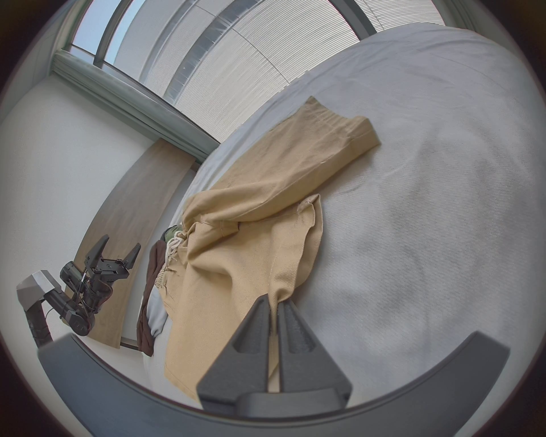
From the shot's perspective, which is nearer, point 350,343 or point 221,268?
point 350,343

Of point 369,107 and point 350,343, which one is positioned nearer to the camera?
point 350,343

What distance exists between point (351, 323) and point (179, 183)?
4.235 ft

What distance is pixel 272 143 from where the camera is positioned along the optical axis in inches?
10.27

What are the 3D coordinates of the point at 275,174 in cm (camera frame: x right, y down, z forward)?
(0.3, -5.8, 19.3)

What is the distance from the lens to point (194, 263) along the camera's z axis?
198 mm

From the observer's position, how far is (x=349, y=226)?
10.1 centimetres

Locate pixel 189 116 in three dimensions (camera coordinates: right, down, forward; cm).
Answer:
(-70.8, -86.5, 99.2)

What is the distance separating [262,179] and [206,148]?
1191mm

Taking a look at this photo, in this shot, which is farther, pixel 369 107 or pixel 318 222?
pixel 369 107

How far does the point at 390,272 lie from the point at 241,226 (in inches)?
6.22

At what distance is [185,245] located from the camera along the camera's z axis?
0.32 metres

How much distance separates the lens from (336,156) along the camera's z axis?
11.4cm

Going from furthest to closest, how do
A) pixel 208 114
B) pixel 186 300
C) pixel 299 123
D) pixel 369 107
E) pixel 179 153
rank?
pixel 179 153
pixel 208 114
pixel 299 123
pixel 186 300
pixel 369 107

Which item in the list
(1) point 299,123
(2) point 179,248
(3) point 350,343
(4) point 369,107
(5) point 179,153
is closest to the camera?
(3) point 350,343

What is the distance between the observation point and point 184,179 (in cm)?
107.9

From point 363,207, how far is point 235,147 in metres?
0.52

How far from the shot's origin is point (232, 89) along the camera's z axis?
0.83 metres

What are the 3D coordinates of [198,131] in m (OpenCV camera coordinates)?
(-0.605, -0.707, 1.011)

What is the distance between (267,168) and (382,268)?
0.20 meters

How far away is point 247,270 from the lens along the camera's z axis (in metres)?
0.13

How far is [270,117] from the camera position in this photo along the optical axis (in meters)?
0.43

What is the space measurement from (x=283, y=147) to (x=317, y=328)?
236 millimetres
